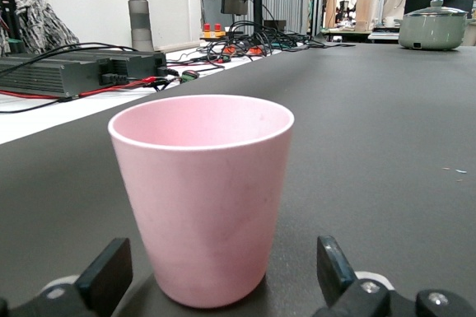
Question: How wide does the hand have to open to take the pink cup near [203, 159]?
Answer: Around 0.063m, I'd say.

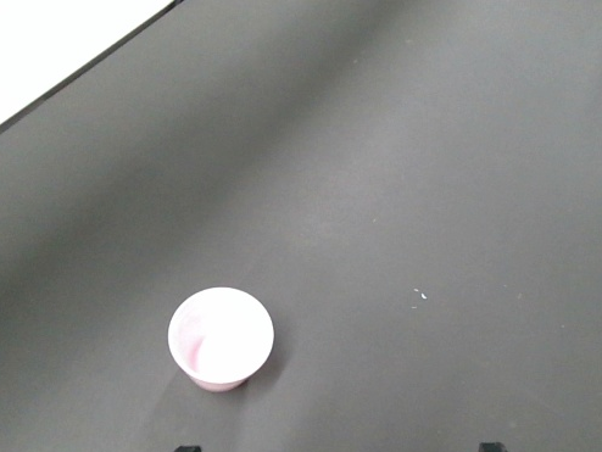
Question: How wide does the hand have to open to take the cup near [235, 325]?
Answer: Around 0.080m, I'd say.

